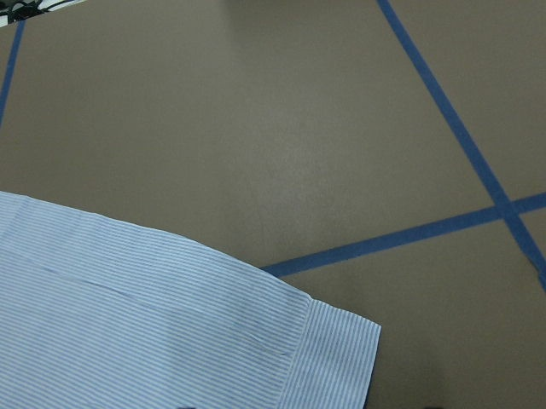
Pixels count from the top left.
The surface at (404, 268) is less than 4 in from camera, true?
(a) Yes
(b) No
(b) No
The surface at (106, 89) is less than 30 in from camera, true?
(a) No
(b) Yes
(b) Yes
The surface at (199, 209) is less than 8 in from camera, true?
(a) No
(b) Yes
(a) No
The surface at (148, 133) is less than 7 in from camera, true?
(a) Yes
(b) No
(b) No
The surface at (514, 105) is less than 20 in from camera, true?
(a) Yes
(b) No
(a) Yes
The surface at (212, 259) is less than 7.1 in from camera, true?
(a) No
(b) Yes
(a) No
